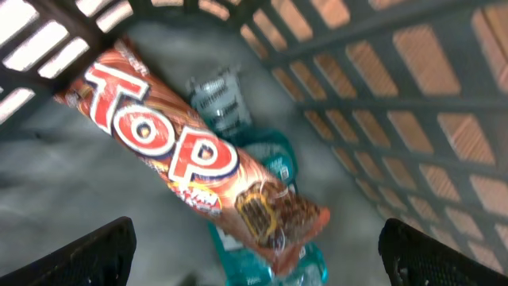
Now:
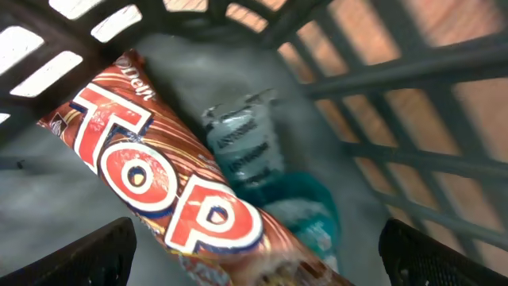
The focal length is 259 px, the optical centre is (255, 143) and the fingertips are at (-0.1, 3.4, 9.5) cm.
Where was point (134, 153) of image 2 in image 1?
[139, 114]
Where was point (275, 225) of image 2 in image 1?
[247, 157]
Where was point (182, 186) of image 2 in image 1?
[178, 134]
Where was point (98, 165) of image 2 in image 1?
[111, 125]
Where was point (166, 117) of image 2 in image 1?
[159, 87]
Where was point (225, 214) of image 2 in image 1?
[211, 152]
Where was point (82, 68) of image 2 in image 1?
[87, 53]
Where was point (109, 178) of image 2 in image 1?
[121, 134]
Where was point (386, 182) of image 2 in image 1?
[327, 127]
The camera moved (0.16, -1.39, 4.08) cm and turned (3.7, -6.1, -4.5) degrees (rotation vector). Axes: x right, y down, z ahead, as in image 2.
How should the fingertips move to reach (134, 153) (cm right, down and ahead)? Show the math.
In image 1: (139, 114)
Lens distortion: small
Without the rotation = (139, 114) rotated by (-3.7, 6.1, 4.5) degrees = (173, 124)
Parallax in x = 173 - 134 = 39 px
Pixels from centre = 173 - 255 = -82 px
Depth = (focal length * move right - pixels from centre * move ahead) / parallax = (259 * 0.16 - (-82) * 4.08) / 39 = (41.44 - (-334.56)) / 39 = 376 / 39 = 9.6 cm
Right of the camera = (x - centre x) * depth / focal length = (134 - 255) * 9.6 / 259 = -4.5 cm
Down from the camera = (y - centre y) * depth / focal length = (153 - 143) * 9.6 / 259 = 0.4 cm
From the fingertips = (right, down, depth) - fingertips = (-4.5, 0.4, 9.6) - (-0.1, 3.4, 9.5) = (-4.4, -3.0, 0.1) cm
Between the fingers? no
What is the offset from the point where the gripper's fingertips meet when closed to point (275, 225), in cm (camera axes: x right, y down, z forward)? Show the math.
In image 1: (247, 157)
Lens distortion: small
Without the rotation = (247, 157) rotated by (-3.7, 6.1, 4.5) degrees = (273, 174)
Parallax in y = 174 - 225 = -51 px
Pixels from centre = 174 - 143 = 31 px
Depth = (focal length * move down - pixels from centre * move ahead) / parallax = (259 * (-1.39) - 31 * 4.08) / (-51) = (-360.01 - 126.48) / (-51) = -486.49 / (-51) = 9.5 cm
Right of the camera = (x - centre x) * depth / focal length = (275 - 255) * 9.5 / 259 = 0.7 cm
Down from the camera = (y - centre y) * depth / focal length = (225 - 143) * 9.5 / 259 = 3.0 cm
From the fingertips = (right, down, depth) - fingertips = (0.7, 3.0, 9.5) - (-0.1, 3.4, 9.5) = (0.8, -0.4, 0.0) cm
Between the fingers? yes
